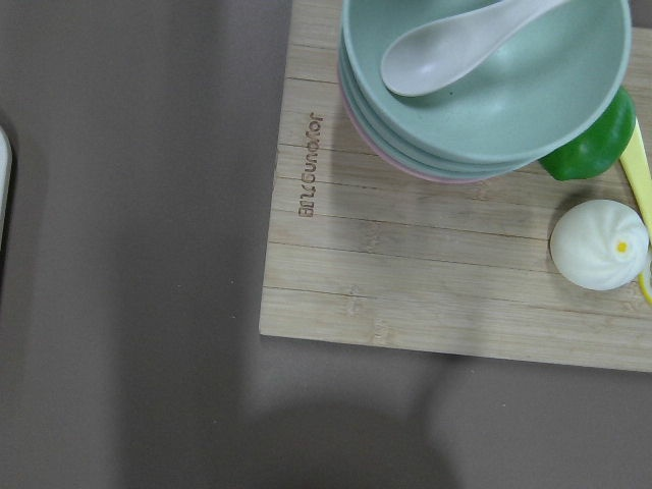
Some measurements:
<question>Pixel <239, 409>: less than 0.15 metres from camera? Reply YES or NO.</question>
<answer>NO</answer>
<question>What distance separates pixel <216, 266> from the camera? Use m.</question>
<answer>0.332 metres</answer>
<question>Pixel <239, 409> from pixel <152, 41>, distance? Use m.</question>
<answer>0.265 metres</answer>
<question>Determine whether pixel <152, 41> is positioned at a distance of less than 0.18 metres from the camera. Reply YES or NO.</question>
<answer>NO</answer>
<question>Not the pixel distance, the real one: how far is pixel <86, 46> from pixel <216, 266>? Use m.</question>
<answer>0.177 metres</answer>
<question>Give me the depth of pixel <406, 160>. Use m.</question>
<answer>0.241 metres</answer>
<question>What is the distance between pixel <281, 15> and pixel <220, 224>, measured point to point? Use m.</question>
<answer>0.151 metres</answer>
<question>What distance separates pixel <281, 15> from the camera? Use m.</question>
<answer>0.326 metres</answer>
